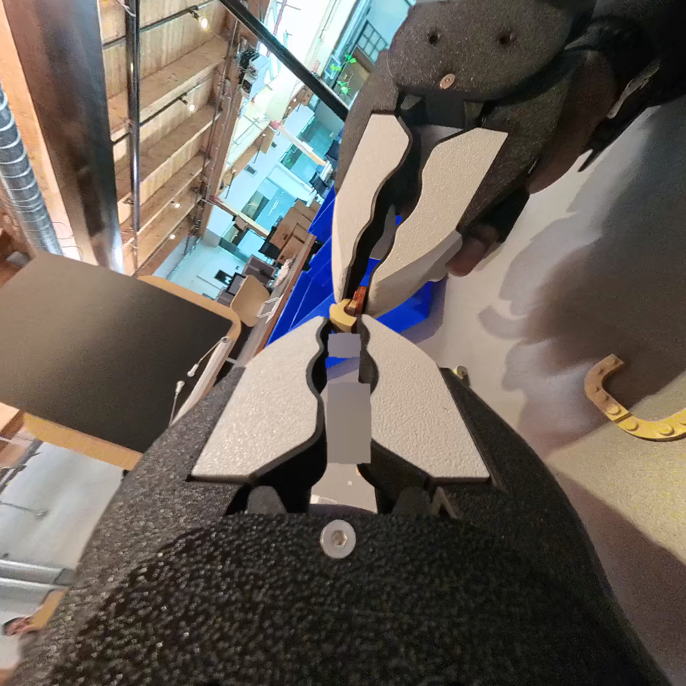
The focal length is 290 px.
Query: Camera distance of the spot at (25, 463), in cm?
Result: It's roughly 483.1 cm from the lens.
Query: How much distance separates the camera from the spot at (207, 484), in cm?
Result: 6.1 cm from the camera.
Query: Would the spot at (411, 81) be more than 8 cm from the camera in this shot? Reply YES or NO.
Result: YES
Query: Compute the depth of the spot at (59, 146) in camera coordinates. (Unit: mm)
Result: The spot at (59, 146) sits about 2375 mm away.
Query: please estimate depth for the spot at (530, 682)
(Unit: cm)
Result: Depth: 3.6 cm.
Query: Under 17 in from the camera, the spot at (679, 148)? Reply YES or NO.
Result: YES
